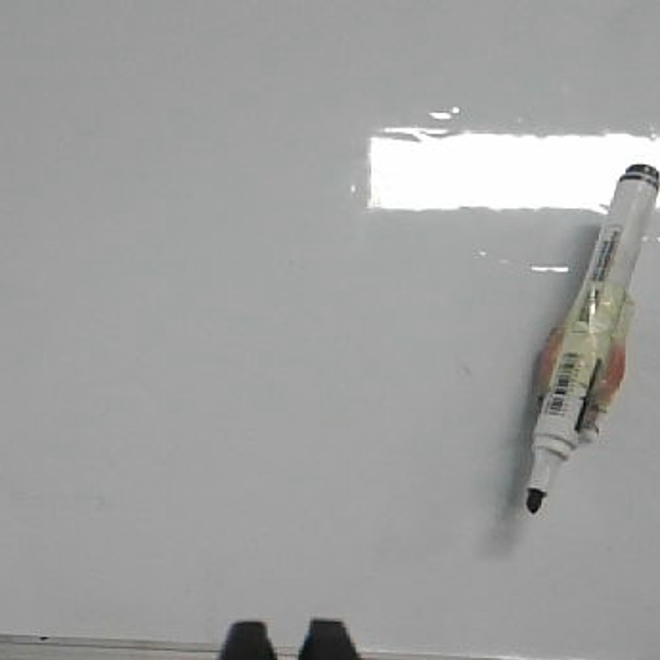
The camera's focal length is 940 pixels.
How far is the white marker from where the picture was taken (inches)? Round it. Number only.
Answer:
13
